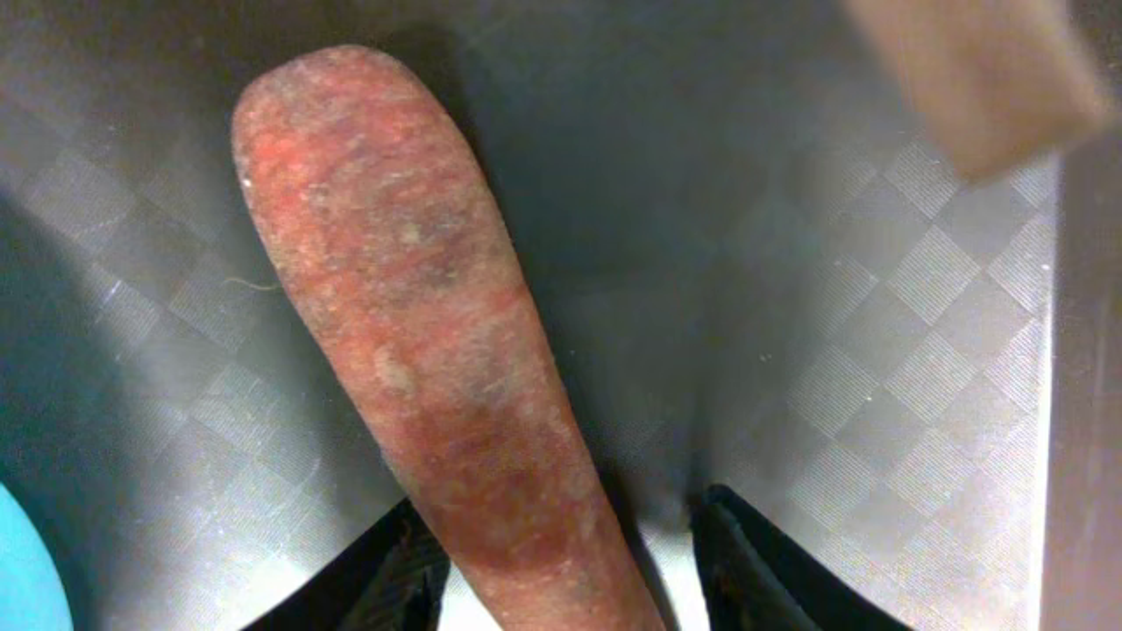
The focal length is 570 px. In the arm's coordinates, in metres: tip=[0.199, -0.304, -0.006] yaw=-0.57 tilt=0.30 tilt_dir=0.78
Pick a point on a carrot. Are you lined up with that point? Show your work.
Carrot: pixel (369, 195)
Where the gripper would land: (559, 518)
Error right in the image ≈ -0.023 m
Error up in the image ≈ 0.051 m
Image right, in the arm's axes = (cos(yaw), sin(yaw)) = (cos(-0.57), sin(-0.57)) = (0.842, -0.540)
Image up, in the arm's axes = (-sin(yaw), cos(yaw)) = (0.540, 0.842)
Move = error right × image right + error up × image up = -0.023 × (0.842, -0.540) + 0.051 × (0.540, 0.842) = (0.008, 0.055) m
Target = tip + move = (0.199, -0.304) + (0.008, 0.055) = (0.207, -0.249) m
Length of the move = √(0.008² + 0.055²) = 0.056 m
Lined up (within 0.02 m)? 0.056 ≥ 0.02, so no
